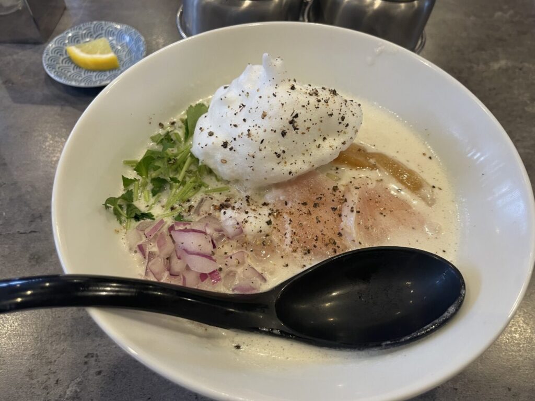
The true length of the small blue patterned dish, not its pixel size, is 7.9 cm.
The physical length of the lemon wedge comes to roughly 3.9 cm.
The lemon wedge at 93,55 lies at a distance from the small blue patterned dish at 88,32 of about 3.9 cm.
